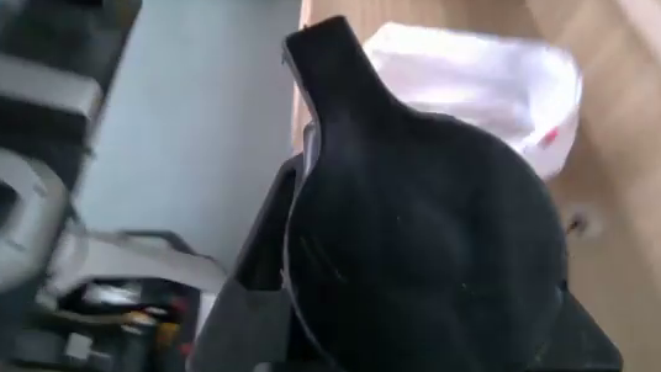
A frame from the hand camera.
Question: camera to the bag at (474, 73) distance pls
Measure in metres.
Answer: about 0.588 metres

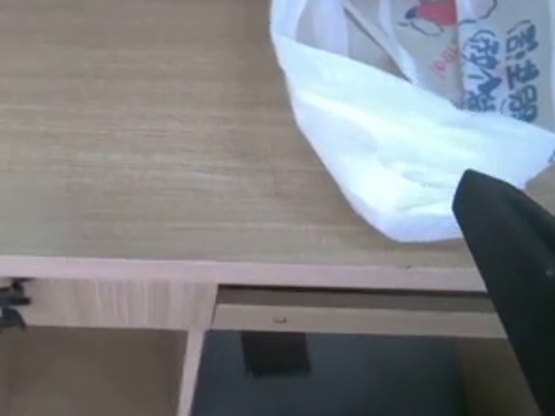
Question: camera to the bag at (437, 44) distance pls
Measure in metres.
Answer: about 0.546 metres

